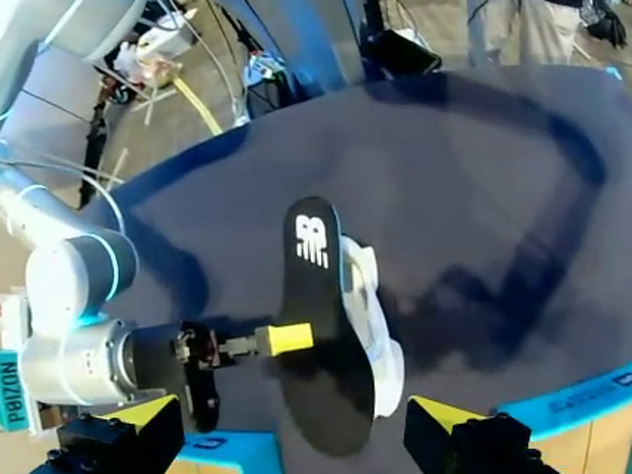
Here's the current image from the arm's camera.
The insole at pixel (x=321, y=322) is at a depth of 28.2 cm.
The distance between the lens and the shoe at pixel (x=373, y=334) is 40.2 cm.
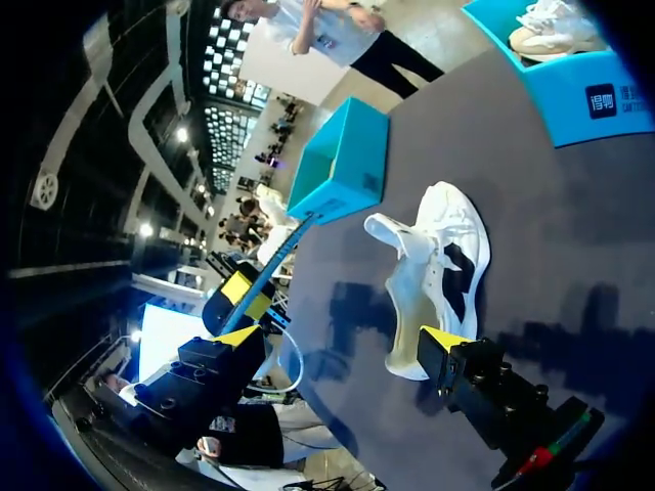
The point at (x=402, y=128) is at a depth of 49.2 cm.
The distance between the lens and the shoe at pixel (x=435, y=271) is 22.9 cm.
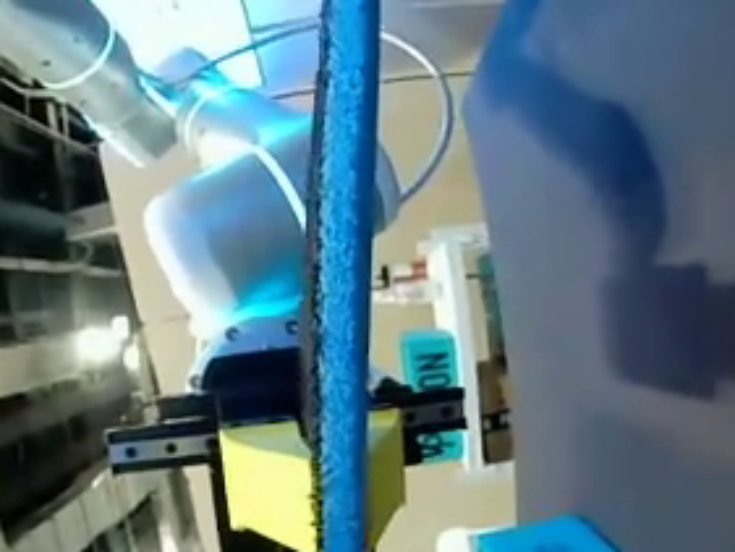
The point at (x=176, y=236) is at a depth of 34.5 cm.
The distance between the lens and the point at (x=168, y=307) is 218.9 cm.
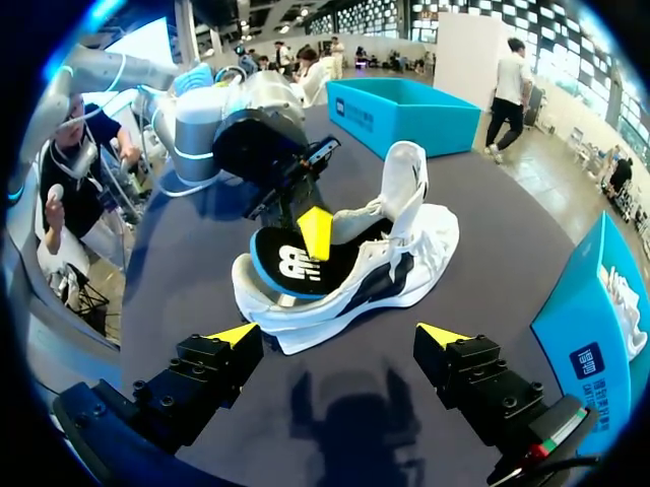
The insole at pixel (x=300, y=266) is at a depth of 16.7 cm.
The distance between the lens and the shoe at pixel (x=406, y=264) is 21.5 cm.
